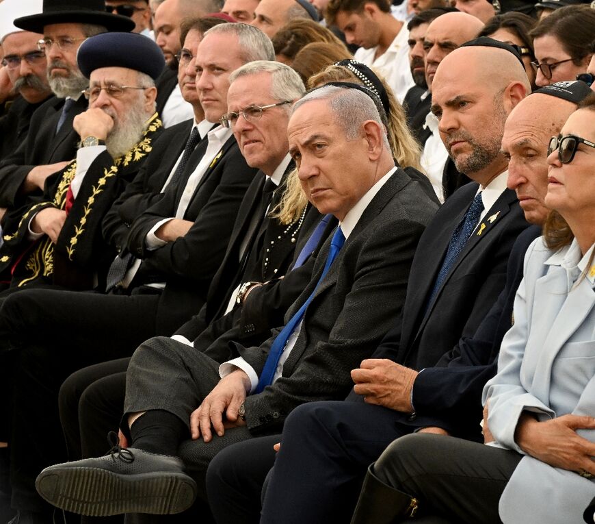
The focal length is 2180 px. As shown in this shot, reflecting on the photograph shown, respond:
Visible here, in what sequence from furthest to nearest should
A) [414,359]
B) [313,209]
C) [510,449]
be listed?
[313,209] > [414,359] > [510,449]

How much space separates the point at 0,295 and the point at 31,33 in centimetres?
453

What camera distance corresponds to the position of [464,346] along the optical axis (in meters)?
6.60

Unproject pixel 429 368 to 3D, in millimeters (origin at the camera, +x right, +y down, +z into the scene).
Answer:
(401, 323, 6598)

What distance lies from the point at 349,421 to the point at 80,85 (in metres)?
9.32

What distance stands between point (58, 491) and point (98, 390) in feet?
7.36

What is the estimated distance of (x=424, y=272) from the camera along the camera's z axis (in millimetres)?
7324

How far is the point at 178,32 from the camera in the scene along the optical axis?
15773 mm

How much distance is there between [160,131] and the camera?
13.4 m

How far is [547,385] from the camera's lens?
5.68 m

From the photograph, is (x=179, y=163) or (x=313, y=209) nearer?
(x=313, y=209)

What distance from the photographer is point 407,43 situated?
14484mm

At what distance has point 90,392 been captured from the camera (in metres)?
9.45

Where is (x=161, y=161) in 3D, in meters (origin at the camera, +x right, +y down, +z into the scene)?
(-0.79, -0.58, 12.64)

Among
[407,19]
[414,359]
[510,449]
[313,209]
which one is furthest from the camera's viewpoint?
[407,19]

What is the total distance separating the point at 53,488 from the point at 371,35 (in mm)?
8598

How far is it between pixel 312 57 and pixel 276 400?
12.2 feet

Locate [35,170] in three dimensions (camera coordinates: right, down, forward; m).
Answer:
(-1.75, -0.61, 14.53)

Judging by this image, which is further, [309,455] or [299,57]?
[299,57]

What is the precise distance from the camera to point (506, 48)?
7.80 meters

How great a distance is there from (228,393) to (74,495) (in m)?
0.98

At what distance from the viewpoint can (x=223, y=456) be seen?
723 cm

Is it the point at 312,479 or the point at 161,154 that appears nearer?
the point at 312,479
